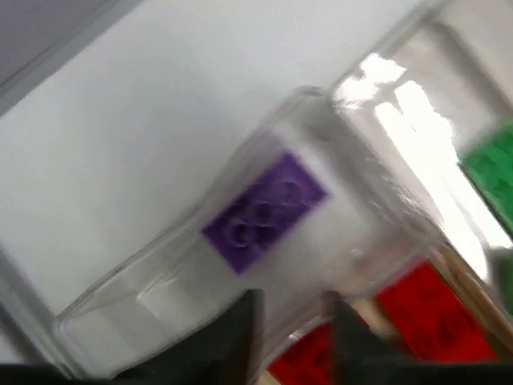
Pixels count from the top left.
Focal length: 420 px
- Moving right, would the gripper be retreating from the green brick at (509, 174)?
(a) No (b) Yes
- (a) No
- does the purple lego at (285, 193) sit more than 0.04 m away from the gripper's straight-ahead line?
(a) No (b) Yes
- (a) No
